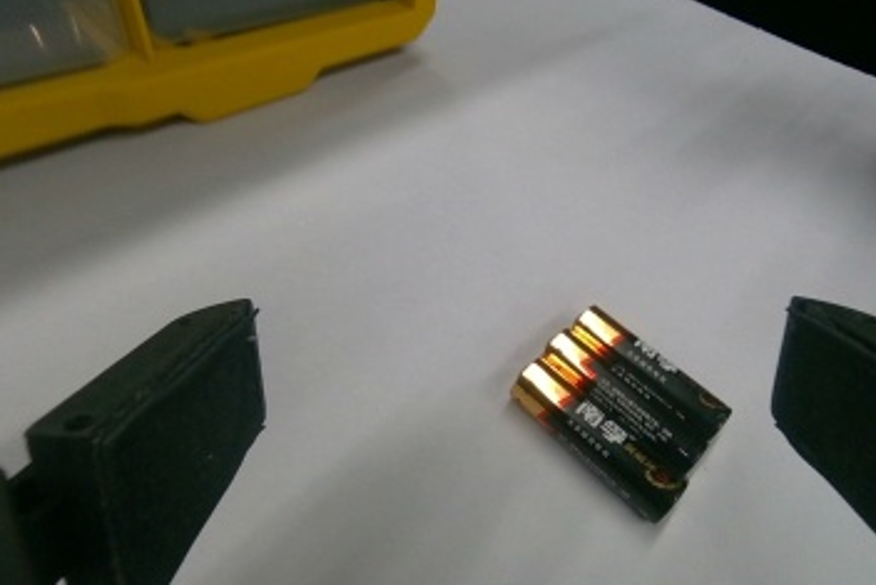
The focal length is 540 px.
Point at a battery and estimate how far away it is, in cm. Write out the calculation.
Position in the image: (645, 484)
Endpoints: (519, 381), (671, 505)
Size in the image = √((671 - 519)² + (505 - 381)²) = 196 px
True size ≈ 4.8 cm
Depth = focal length · true size / size in the image = 540 · 4.8 / 196 = 13.2 cm
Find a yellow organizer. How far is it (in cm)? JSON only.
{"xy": [197, 78], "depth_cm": 19.8}
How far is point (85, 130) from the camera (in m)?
0.184
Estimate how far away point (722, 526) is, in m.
0.140
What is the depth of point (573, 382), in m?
0.152
